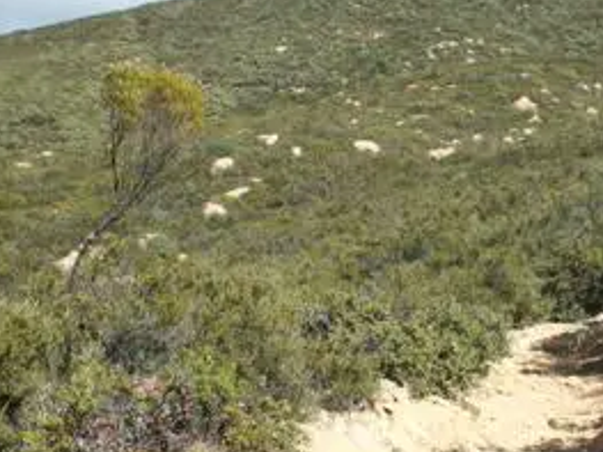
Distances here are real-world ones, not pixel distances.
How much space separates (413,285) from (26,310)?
6679 mm

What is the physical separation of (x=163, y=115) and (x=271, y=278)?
19.9 ft

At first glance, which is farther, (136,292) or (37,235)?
(37,235)

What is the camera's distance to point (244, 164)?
2804 cm

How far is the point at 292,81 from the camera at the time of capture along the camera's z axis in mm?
40470

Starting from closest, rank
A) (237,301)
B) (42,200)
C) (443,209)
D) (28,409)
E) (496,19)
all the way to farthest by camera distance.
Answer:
(28,409), (237,301), (443,209), (42,200), (496,19)

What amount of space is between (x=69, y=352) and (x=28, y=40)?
48.9 meters

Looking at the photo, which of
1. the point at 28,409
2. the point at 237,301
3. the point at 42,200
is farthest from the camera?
the point at 42,200

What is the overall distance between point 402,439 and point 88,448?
3053 millimetres

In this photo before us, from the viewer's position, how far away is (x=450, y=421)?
884 cm

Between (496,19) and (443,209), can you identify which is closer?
(443,209)

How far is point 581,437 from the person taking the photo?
339 inches

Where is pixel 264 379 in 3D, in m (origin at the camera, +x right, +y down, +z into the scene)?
(-0.31, 1.35, 7.93)

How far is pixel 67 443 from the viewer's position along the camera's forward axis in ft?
21.0

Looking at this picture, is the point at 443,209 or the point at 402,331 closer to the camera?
the point at 402,331

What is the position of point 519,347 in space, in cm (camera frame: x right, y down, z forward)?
(295, 164, 1187)

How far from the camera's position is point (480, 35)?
145ft

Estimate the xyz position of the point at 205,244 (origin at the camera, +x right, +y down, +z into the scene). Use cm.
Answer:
(-217, 43, 2098)

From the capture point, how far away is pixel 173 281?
8.91 meters

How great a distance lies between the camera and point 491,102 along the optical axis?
3383 cm

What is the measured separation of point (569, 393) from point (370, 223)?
10.8 meters

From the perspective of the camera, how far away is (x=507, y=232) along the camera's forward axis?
17.0 m

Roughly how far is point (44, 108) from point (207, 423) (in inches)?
1272
